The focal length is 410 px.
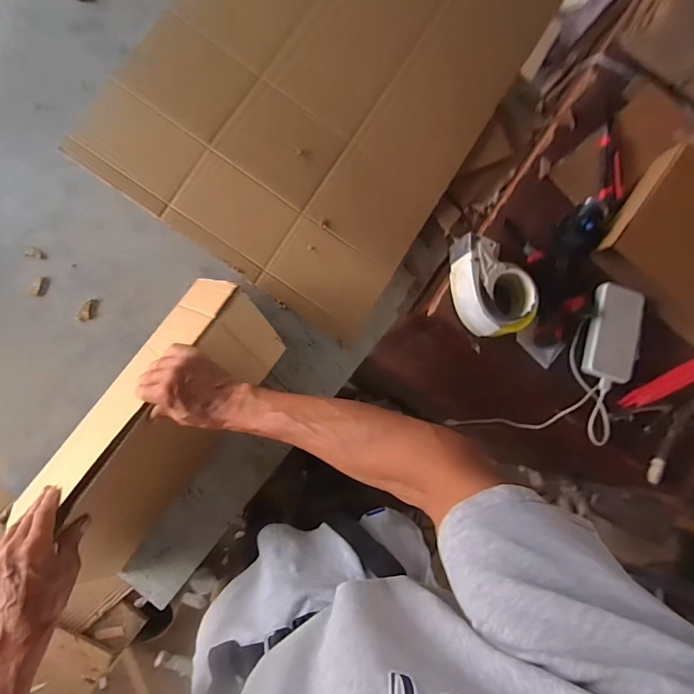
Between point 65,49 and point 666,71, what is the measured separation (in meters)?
1.16

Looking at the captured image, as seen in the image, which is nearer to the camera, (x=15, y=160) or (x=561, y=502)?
(x=15, y=160)

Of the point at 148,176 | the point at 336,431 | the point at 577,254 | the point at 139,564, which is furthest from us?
the point at 577,254

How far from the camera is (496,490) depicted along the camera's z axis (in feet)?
1.04

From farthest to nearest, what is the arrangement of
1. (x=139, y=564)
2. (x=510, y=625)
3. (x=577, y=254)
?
(x=577, y=254), (x=139, y=564), (x=510, y=625)

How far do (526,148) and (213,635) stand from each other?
101.3cm

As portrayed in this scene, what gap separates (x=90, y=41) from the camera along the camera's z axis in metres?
0.70

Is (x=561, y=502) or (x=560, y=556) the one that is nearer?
(x=560, y=556)

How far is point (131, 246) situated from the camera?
0.67m

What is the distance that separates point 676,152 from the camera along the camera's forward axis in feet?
2.80

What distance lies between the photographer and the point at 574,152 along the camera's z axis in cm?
86.4

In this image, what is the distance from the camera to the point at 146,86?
656 millimetres

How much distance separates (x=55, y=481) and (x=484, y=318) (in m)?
0.72

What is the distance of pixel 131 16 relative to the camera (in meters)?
0.73

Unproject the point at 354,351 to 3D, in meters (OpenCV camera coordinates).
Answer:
(0.007, 0.012, 0.746)

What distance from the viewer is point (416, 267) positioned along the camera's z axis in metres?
0.80

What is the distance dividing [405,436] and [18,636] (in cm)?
43.4

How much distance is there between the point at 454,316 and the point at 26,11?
2.963ft

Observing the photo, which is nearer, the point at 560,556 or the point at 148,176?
the point at 560,556

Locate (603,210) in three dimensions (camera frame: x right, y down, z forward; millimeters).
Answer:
(444, -236, 790)

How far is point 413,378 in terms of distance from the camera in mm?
1072

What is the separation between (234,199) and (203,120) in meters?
0.14

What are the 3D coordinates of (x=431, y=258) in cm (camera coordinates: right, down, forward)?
(15.5, -16.6, 82.3)
